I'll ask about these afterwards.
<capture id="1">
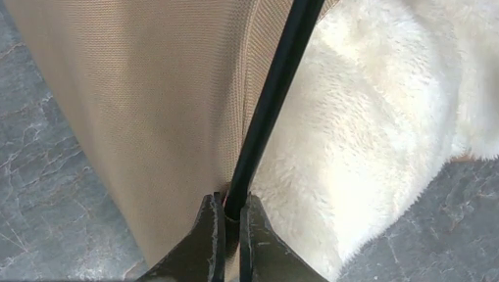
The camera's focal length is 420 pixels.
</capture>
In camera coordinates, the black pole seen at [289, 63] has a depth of 4.3 inches.
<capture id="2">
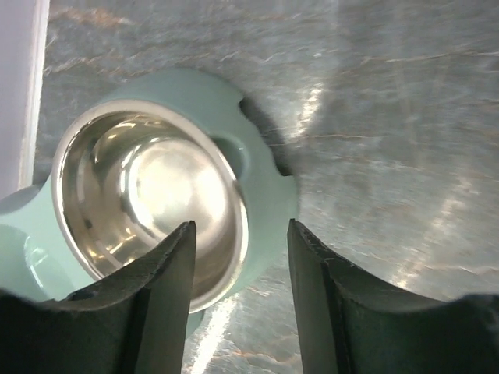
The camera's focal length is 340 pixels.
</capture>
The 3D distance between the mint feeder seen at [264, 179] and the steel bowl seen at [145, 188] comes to 3.9 inches.
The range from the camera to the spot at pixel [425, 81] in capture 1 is 7.7 inches.
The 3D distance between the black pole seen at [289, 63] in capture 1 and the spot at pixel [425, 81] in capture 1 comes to 4.4 inches.
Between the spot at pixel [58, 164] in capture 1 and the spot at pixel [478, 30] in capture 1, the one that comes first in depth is the spot at pixel [478, 30] in capture 1.
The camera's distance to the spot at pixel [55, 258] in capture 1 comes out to 11.6 inches.
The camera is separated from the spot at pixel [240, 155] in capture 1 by 5.1 inches.
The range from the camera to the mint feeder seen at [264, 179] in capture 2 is 7.3 inches.
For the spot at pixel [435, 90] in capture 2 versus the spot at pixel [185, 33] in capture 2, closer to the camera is the spot at pixel [435, 90] in capture 2.
